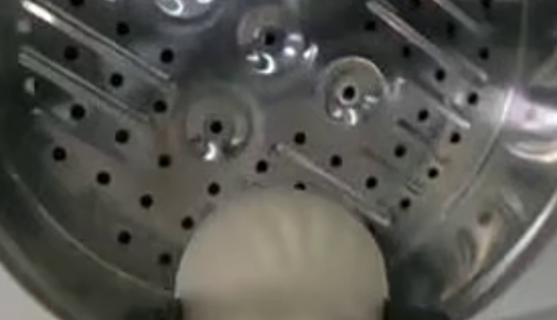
Along the viewing direction, how far away is the perforated steel tray at pixel (266, 29)?
1: 16.6 cm
2: 33.2 cm
Answer: 2: 33.2 cm
Please tell me whether the baozi at pixel (276, 292) or the point at (150, 9) is farther from the camera.
1: the point at (150, 9)
2: the baozi at pixel (276, 292)
Answer: 1: the point at (150, 9)
Determine whether the point at (242, 274) or the point at (385, 136) is closer to the camera.
1: the point at (242, 274)
2: the point at (385, 136)
Answer: 1: the point at (242, 274)
I wonder if the point at (450, 116) is further away from the camera than the point at (73, 23).
1: Yes
2: No
Answer: 1: Yes
